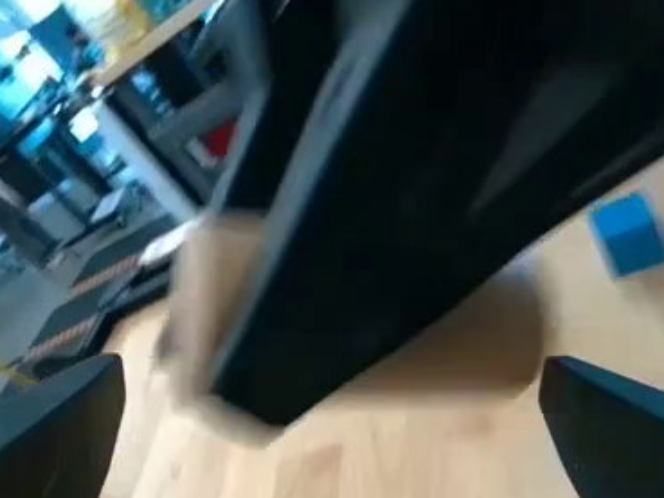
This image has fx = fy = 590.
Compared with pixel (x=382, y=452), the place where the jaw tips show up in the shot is higher.
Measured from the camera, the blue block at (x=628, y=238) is 0.313m away.
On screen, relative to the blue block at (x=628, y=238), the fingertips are lower.
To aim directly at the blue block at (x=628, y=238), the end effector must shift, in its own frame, down.
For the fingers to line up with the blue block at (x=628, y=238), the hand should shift 0.173m right.
